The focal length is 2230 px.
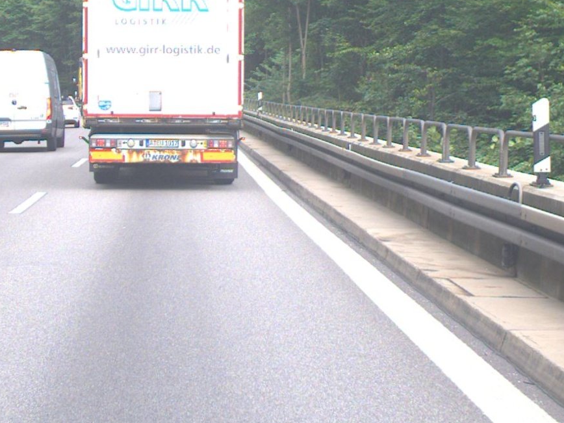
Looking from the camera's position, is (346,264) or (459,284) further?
(346,264)

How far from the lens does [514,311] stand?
14.9 m

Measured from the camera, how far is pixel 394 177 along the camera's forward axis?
27882 millimetres

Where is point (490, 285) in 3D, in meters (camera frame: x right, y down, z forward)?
(1.56, 0.55, 16.77)

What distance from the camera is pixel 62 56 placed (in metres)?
56.7

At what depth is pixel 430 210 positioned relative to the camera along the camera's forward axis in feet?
82.3

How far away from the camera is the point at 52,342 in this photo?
45.7ft

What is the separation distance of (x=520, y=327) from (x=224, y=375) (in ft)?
7.31

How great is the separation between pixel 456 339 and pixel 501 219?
4350 mm

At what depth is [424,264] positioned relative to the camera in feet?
62.2

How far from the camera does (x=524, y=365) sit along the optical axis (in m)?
13.1

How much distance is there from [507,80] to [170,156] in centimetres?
3023

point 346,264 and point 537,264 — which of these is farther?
point 346,264

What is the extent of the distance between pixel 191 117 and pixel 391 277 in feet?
51.4

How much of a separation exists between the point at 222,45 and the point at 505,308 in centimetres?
1985

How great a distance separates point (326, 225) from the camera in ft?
86.9

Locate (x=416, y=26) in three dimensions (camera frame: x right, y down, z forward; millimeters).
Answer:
(4417, -6059, 73440)

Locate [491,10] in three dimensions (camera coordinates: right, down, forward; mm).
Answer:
(5503, -5241, 58547)

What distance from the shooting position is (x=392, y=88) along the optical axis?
74934mm

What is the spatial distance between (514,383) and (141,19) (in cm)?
2263
